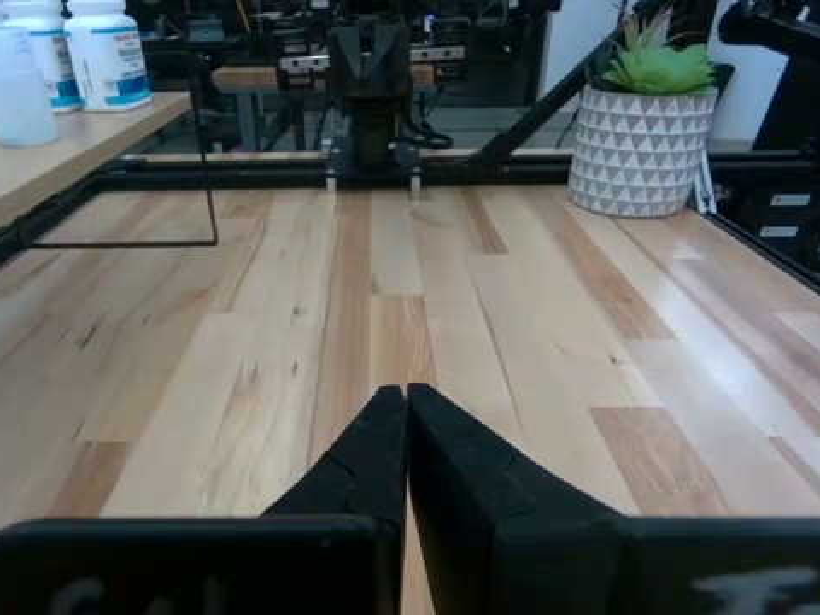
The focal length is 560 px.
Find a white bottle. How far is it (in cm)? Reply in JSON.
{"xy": [103, 36], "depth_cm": 38.5}
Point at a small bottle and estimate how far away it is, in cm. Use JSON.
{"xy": [0, 52], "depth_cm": 30.6}
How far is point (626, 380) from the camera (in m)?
0.355
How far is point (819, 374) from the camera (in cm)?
35.2
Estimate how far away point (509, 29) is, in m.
1.806
